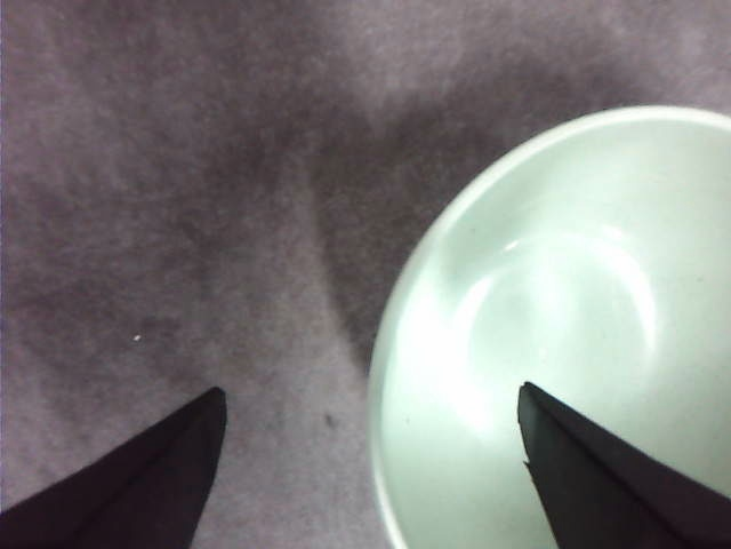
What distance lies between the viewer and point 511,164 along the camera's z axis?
110mm

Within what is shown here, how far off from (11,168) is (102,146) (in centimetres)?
2.5

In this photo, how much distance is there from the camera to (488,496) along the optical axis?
153 millimetres

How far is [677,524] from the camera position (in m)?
0.068

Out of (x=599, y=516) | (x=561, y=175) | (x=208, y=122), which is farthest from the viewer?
(x=208, y=122)

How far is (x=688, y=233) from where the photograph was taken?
15.0 cm

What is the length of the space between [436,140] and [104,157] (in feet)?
0.325

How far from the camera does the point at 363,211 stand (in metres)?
0.163

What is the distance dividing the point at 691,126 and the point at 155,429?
0.131m

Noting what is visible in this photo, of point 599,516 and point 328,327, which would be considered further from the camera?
point 328,327

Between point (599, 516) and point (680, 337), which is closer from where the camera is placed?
point (599, 516)

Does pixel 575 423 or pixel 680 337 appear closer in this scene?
pixel 575 423

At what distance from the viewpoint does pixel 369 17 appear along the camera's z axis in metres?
0.159

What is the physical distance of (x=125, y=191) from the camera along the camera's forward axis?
0.152 m

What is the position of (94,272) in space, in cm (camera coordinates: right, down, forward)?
(-8.2, -0.1, 15.2)

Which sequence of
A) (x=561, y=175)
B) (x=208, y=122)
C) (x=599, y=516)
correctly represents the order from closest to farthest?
(x=599, y=516)
(x=561, y=175)
(x=208, y=122)

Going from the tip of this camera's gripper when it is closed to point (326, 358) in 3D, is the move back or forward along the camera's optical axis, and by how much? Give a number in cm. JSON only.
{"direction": "forward", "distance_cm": 4.2}

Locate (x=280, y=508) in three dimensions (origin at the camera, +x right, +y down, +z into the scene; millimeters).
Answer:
(-30, 74, 166)

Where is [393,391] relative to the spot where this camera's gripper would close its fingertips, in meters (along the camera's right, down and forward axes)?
(0.004, -0.002, 0.001)

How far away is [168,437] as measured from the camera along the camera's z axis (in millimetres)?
96

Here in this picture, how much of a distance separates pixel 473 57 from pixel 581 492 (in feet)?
0.425

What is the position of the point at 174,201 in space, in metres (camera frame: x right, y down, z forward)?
(-0.059, -0.022, 0.154)

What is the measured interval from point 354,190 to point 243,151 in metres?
0.035

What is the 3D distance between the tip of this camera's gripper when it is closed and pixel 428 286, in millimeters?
31

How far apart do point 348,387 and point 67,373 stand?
3.28 inches

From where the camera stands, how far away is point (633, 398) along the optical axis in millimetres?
167

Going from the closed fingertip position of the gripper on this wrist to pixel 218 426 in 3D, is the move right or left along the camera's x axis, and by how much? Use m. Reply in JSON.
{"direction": "left", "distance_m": 0.036}
